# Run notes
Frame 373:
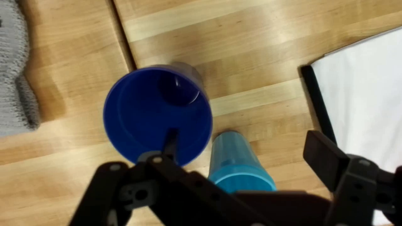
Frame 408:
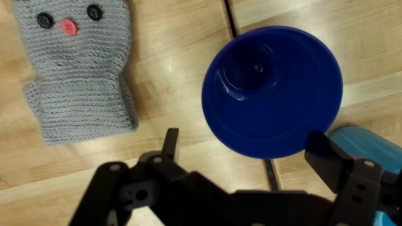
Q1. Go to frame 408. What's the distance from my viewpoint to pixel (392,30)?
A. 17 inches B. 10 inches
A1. B

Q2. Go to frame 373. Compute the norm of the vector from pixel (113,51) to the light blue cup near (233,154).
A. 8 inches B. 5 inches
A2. A

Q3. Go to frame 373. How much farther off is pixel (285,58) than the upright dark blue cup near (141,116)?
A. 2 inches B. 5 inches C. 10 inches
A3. A

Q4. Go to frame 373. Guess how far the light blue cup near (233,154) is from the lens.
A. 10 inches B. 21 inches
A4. A

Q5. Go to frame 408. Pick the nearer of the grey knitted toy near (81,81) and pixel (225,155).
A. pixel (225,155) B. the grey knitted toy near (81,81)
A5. B

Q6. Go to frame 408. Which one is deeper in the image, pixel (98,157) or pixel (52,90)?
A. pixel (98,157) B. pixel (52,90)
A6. A

